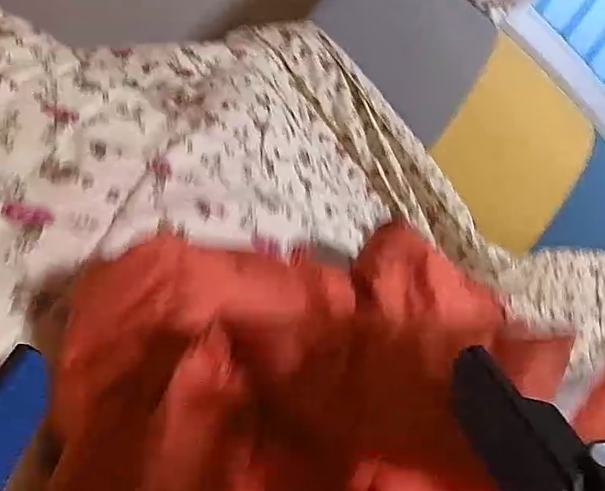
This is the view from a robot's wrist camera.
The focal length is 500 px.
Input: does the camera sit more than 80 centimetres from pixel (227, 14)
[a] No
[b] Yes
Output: b
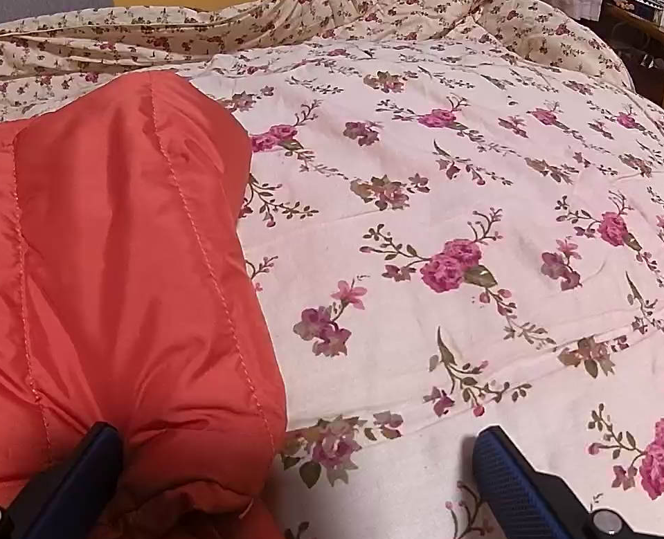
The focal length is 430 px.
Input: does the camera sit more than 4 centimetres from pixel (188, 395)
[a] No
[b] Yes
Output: b
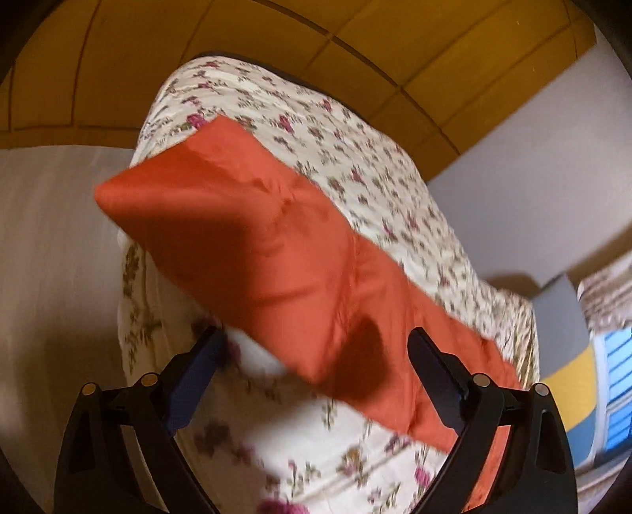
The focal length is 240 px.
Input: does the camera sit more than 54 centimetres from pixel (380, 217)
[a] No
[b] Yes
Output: a
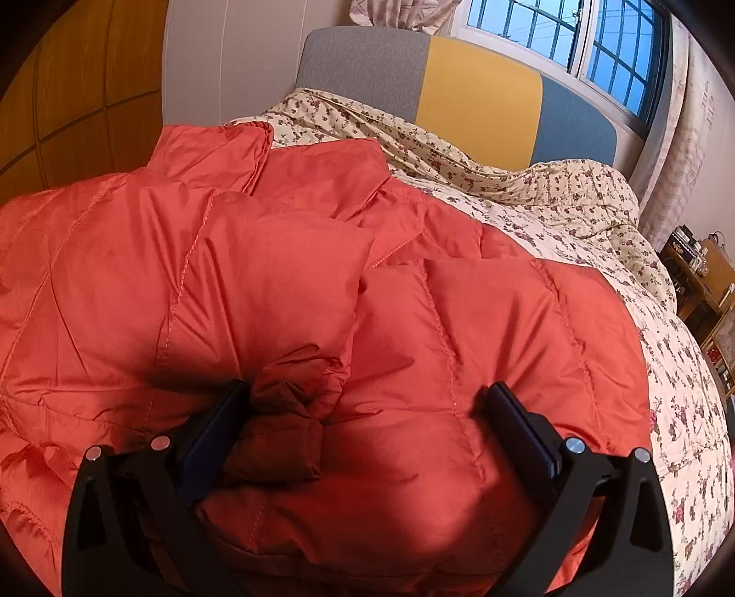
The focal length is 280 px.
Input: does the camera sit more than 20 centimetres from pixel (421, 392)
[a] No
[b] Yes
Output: a
